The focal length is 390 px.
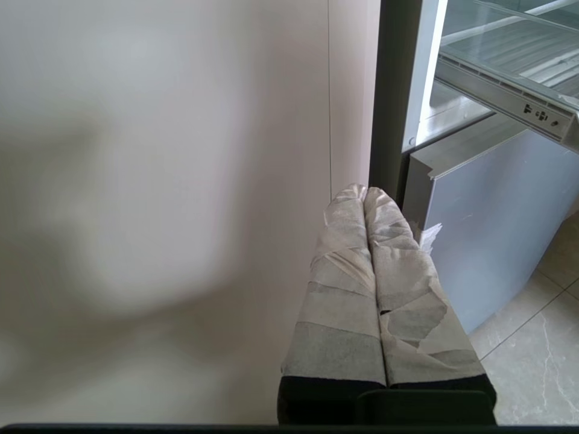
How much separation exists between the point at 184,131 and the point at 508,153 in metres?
0.478

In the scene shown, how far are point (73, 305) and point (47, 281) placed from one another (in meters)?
0.045

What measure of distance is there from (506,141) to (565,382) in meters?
0.910

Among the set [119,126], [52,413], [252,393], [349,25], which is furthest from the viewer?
[252,393]

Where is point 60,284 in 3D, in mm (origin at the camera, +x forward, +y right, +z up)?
(403, -218, -65)

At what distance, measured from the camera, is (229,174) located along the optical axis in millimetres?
433

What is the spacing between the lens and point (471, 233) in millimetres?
680

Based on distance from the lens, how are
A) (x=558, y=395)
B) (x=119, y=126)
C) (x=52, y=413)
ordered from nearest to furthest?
(x=119, y=126) < (x=52, y=413) < (x=558, y=395)

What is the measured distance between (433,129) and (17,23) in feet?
1.544

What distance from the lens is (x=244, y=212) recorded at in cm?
47.8

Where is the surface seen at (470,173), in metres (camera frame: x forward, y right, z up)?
(0.547, 0.258, 0.063)

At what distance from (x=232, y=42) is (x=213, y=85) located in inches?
1.57

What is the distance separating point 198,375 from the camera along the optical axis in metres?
0.636

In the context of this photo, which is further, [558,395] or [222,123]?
[558,395]

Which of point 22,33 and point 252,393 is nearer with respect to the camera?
point 22,33

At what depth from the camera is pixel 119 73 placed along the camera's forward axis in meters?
0.319

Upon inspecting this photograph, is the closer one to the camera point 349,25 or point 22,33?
point 22,33

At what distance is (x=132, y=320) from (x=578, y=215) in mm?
1652

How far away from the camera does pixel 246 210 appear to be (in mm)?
476

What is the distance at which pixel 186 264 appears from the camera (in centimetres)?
47.7

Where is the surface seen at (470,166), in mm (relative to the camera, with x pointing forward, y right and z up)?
(539, 254, 72)

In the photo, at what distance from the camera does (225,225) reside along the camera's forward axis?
0.474 meters

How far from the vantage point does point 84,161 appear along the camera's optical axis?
346mm
